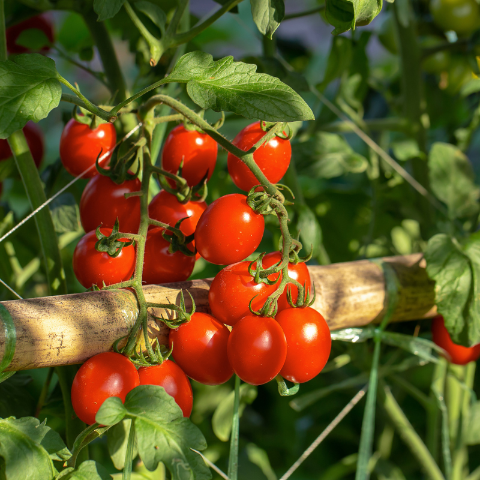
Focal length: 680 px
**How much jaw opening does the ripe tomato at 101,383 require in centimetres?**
3.4 cm

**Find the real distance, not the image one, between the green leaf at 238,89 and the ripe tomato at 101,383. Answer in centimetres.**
14.9 cm

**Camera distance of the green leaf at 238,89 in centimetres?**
31.4 cm

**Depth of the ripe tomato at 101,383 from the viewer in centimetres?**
31.4 cm

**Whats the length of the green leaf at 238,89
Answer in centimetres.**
6.7 cm

